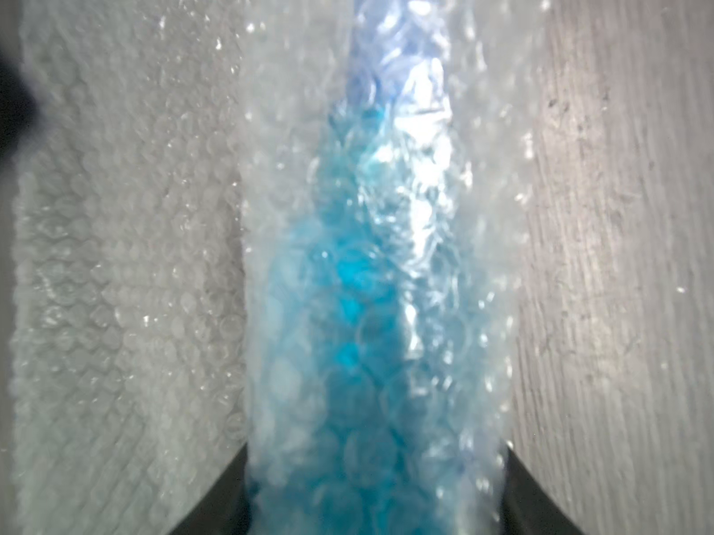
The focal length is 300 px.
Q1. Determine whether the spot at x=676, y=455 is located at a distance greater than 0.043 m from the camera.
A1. yes

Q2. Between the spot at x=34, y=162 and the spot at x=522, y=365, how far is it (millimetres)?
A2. approximately 216 mm

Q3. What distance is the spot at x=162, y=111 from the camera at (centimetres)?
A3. approximately 12.1 cm

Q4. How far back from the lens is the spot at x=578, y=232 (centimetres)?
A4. approximately 9.2 cm

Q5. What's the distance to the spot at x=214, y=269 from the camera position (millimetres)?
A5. approximately 118 mm

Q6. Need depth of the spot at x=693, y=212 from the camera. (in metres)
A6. approximately 0.084 m

